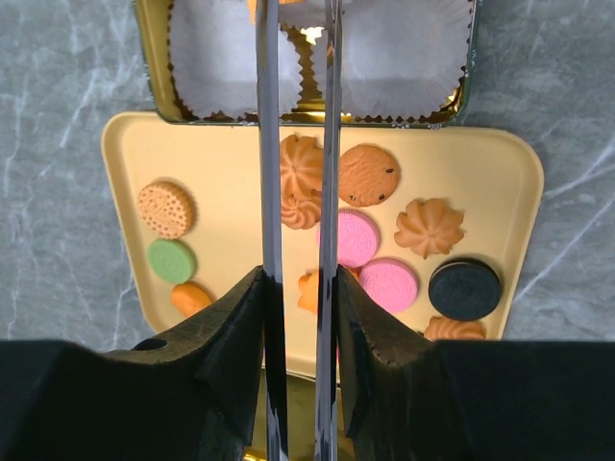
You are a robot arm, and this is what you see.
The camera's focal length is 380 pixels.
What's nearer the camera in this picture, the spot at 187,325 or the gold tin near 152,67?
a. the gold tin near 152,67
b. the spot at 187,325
b
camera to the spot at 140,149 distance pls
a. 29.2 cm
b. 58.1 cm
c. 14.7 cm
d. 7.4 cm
a
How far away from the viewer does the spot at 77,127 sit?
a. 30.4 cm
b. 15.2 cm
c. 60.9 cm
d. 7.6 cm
a
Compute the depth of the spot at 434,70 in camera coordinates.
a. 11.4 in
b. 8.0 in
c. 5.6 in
b
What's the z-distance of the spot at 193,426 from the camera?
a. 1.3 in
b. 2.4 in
b
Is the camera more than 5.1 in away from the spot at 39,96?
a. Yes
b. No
a
